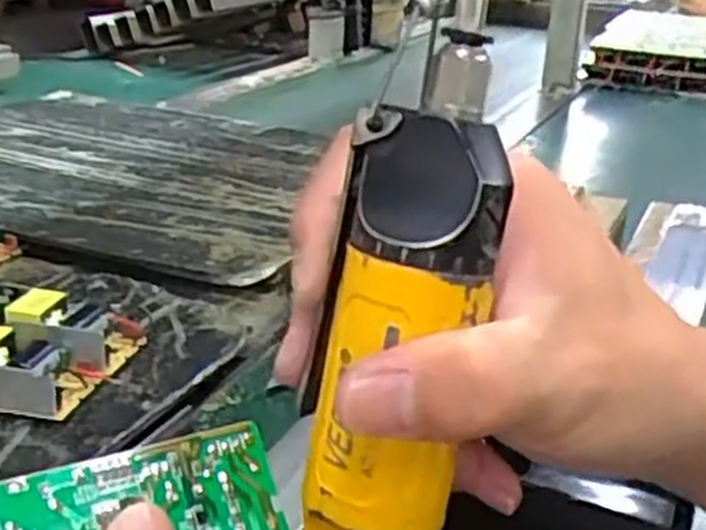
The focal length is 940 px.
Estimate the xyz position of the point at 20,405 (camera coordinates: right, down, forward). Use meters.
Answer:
(-0.148, 0.063, 0.414)

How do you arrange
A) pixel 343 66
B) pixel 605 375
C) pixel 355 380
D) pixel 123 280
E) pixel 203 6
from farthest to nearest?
1. pixel 343 66
2. pixel 203 6
3. pixel 123 280
4. pixel 605 375
5. pixel 355 380

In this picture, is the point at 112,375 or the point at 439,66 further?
the point at 112,375

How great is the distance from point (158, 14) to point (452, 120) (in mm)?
1083

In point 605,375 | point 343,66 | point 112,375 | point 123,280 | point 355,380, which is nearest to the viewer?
point 355,380

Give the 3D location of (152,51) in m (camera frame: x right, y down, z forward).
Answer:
(-0.275, -0.292, 1.280)

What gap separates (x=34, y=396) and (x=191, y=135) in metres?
0.501

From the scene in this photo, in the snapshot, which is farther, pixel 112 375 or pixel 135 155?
pixel 135 155

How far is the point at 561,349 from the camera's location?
21.8cm

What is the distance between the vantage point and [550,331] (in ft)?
0.716

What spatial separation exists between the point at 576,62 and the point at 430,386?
1.175 metres

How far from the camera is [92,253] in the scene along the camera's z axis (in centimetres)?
57.8

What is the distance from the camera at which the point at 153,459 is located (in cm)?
19.2

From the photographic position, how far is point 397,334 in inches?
8.02

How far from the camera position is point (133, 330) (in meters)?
0.486

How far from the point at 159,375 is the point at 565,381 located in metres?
0.283

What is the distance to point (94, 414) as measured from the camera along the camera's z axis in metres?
0.422

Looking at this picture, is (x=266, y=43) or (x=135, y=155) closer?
(x=135, y=155)

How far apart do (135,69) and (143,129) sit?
0.347 m

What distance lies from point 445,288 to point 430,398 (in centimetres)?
2.4

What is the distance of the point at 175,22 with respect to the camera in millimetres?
1232

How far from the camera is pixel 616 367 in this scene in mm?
228

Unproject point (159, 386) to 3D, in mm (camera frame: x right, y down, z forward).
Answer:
(-93, 58, 447)
